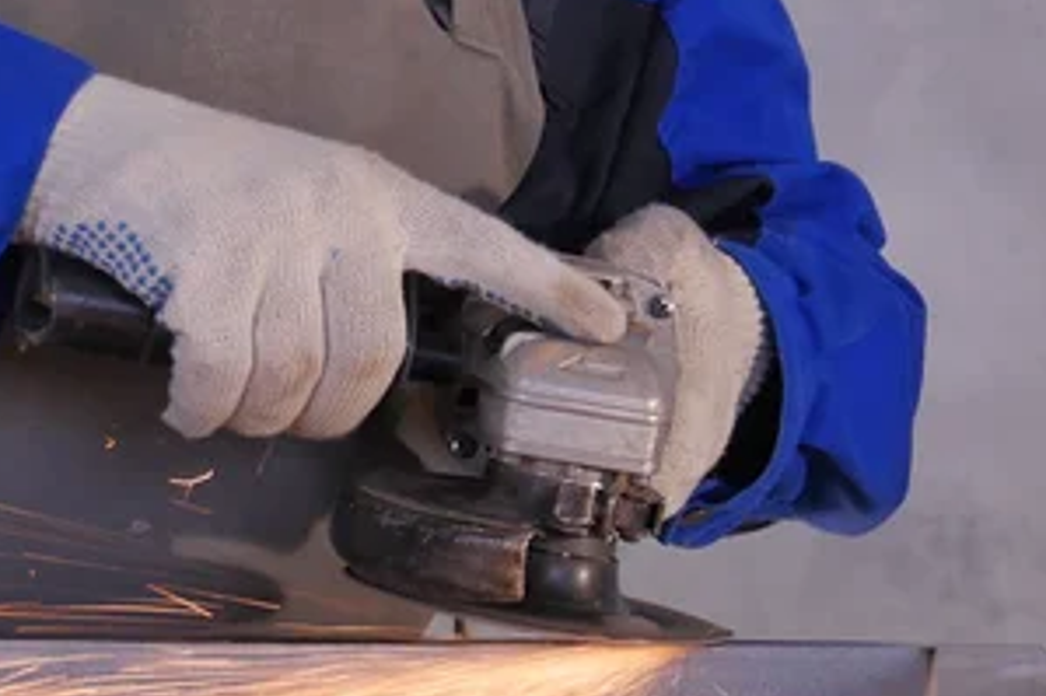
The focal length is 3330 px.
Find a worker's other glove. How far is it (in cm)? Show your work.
Pixel: (274, 253)
Edges: (36, 190), (617, 337)
Apparent span = sqrt((617 - 36)^2 + (337 - 190)^2) = 599 px
Actual span: about 18.8 cm
Distance from the camera = focal length * actual span / apparent span = 3330 * 18.8 / 599 = 104.5 cm
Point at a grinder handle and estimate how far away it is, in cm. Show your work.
Pixel: (145, 341)
Edges: (15, 306), (463, 351)
Apparent span = sqrt((463 - 15)^2 + (351 - 306)^2) = 450 px
Actual span: about 14.0 cm
Distance from the camera = focal length * actual span / apparent span = 3330 * 14.0 / 450 = 103.6 cm
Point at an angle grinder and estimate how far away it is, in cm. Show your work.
Pixel: (467, 449)
Edges: (19, 288), (725, 631)
Apparent span = sqrt((725 - 19)^2 + (631 - 288)^2) = 785 px
Actual span: about 25.0 cm
Distance from the camera = focal length * actual span / apparent span = 3330 * 25.0 / 785 = 106.1 cm
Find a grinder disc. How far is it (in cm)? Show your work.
Pixel: (495, 561)
Edges: (341, 508), (722, 638)
Apparent span = sqrt((722 - 341)^2 + (638 - 508)^2) = 403 px
Actual span: about 12.8 cm
Distance from the camera = focal length * actual span / apparent span = 3330 * 12.8 / 403 = 105.8 cm
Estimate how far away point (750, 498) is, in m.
1.249
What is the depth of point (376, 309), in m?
1.048
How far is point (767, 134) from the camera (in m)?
1.335
